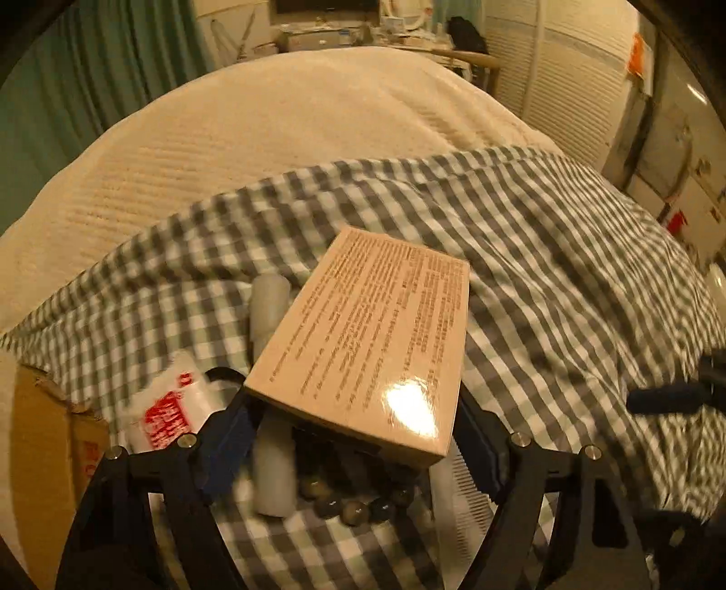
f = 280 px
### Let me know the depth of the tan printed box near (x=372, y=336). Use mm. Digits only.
100

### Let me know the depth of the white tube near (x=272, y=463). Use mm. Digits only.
101

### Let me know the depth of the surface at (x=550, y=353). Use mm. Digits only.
131

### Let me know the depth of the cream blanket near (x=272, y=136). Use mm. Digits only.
202

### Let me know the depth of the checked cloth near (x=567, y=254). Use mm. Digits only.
166

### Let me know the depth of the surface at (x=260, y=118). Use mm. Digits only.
209

